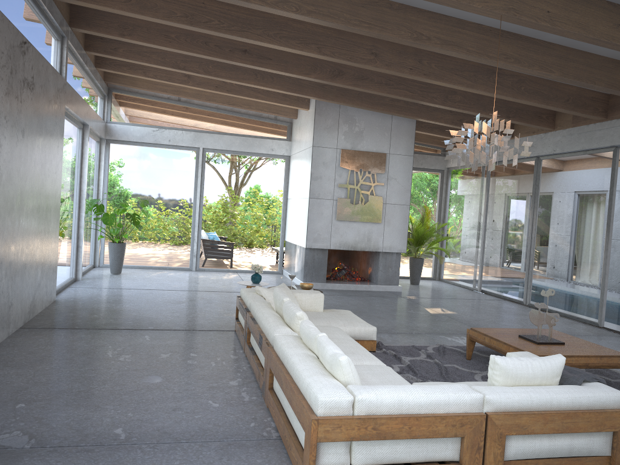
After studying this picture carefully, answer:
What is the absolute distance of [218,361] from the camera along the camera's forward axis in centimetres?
501

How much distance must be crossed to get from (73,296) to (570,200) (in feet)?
26.2

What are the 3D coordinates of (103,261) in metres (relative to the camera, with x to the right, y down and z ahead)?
(-4.35, 0.60, 11.29)

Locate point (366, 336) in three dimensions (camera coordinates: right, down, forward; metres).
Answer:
(0.59, 1.10, 5.66)

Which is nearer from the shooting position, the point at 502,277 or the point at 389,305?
the point at 389,305

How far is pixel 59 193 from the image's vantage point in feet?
23.9

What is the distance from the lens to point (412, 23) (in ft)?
19.7

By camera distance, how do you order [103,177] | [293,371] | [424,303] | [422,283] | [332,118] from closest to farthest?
[293,371], [424,303], [332,118], [103,177], [422,283]

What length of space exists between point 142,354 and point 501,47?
5.20m

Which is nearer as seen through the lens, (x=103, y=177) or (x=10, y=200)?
(x=10, y=200)

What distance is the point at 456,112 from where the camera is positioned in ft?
32.9

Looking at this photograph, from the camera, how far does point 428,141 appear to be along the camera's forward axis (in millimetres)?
12276

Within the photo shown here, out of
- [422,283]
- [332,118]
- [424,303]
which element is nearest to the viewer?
[424,303]

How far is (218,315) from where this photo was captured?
7147 millimetres

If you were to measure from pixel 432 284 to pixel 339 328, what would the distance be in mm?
7106

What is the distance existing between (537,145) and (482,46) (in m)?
4.05

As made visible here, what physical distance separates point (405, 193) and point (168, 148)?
5.13 m

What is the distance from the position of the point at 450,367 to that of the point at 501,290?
5916 mm

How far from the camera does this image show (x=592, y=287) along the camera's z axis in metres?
8.37

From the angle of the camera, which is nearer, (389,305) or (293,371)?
(293,371)

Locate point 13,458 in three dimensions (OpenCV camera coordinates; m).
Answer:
(-1.62, 1.23, 2.93)

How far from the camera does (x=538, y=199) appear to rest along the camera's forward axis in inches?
384

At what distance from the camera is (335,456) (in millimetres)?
2754
